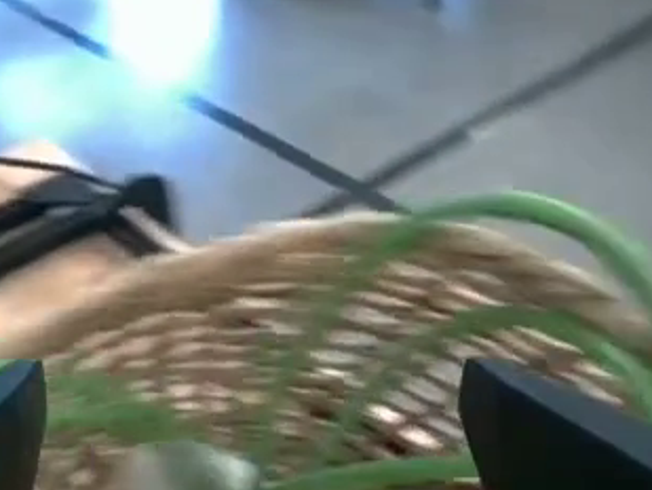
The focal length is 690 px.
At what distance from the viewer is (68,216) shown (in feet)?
2.032

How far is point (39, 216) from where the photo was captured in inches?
24.69

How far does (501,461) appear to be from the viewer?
0.103 metres

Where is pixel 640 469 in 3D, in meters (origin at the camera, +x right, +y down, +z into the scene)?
(0.033, 0.024, 0.078)

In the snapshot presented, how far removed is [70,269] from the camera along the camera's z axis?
1.903 ft

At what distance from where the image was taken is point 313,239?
0.778ft

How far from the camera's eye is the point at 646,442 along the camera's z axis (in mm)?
84

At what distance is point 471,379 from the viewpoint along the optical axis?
0.369 feet

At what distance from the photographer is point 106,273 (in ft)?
1.891

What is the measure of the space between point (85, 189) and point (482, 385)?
2.011ft

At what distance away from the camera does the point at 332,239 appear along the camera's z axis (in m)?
0.237

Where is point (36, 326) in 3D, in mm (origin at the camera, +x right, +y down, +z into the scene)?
(-99, 28, 223)

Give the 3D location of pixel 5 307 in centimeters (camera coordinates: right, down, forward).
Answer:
(-26.5, 5.1, 53.7)
